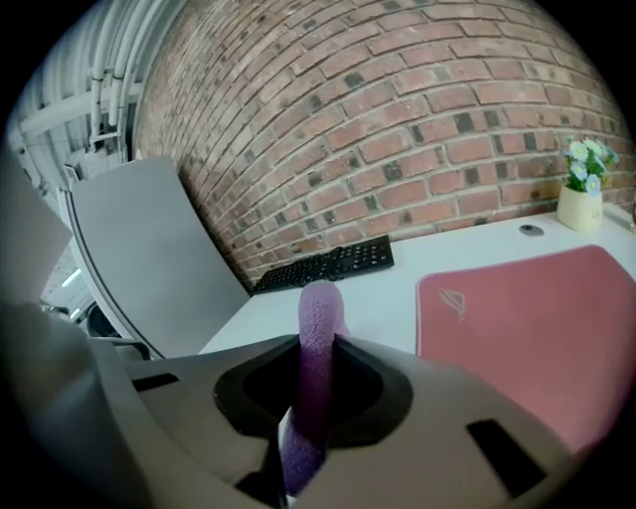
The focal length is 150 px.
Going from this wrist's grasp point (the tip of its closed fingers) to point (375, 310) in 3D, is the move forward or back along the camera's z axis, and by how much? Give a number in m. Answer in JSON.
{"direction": "forward", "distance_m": 0.108}

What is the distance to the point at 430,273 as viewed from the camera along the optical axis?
0.215 meters

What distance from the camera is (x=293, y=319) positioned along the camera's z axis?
28.0cm

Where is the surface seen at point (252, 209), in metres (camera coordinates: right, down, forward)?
(-0.242, -0.185, 0.516)

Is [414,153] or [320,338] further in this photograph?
[414,153]

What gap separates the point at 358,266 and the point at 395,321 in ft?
0.448

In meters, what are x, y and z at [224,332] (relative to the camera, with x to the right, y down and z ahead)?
(-0.252, 0.196, 0.341)

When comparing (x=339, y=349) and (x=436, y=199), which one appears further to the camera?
(x=436, y=199)

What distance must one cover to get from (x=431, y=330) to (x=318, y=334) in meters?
0.147

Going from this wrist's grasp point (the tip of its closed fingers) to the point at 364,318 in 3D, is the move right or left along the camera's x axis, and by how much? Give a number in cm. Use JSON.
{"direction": "right", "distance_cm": 7.6}

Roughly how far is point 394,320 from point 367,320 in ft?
0.127

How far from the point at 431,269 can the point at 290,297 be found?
1.001 ft

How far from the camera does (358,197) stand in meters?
0.357

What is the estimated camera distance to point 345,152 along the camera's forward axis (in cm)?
30.9

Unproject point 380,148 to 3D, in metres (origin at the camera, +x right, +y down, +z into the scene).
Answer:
(0.137, -0.245, 0.275)

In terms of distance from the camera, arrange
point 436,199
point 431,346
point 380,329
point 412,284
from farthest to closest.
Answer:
point 436,199 → point 412,284 → point 380,329 → point 431,346

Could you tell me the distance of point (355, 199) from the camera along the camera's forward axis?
14.26 inches

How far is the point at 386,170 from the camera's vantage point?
0.296 meters

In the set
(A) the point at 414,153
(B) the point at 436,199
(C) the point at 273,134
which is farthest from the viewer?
(C) the point at 273,134

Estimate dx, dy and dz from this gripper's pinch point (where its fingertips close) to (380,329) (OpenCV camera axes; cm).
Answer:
(8.9, 4.1, 7.5)

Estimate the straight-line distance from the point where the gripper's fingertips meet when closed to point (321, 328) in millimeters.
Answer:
20

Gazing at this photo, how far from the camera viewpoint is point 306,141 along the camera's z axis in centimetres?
32.5

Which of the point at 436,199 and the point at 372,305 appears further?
the point at 436,199

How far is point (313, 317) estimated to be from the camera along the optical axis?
0.312ft

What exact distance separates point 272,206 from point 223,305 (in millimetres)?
522

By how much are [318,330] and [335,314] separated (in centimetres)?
1.6

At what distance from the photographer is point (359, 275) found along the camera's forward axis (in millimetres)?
310
